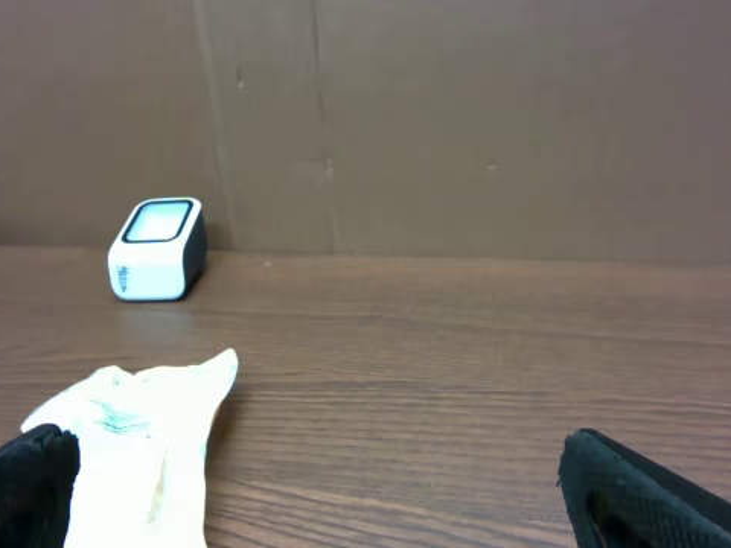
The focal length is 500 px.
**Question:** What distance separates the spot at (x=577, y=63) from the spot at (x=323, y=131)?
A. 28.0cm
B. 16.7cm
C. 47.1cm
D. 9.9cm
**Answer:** A

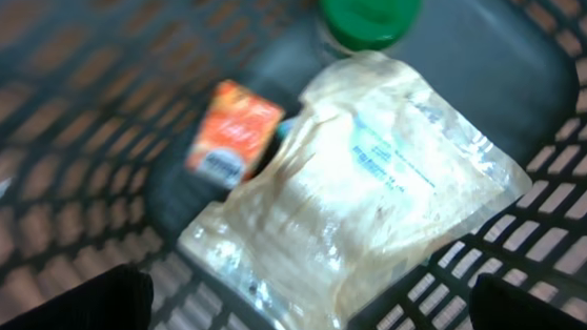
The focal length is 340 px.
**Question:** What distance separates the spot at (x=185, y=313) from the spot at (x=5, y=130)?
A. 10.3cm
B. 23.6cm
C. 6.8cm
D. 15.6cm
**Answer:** D

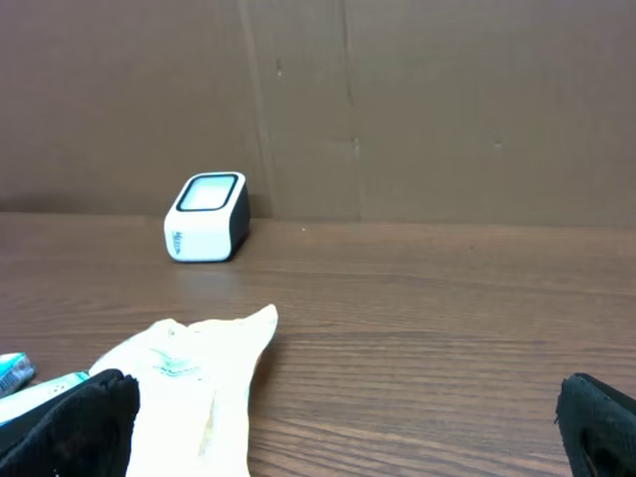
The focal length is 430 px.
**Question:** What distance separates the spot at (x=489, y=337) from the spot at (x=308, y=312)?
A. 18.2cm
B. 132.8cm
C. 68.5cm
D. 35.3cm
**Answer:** A

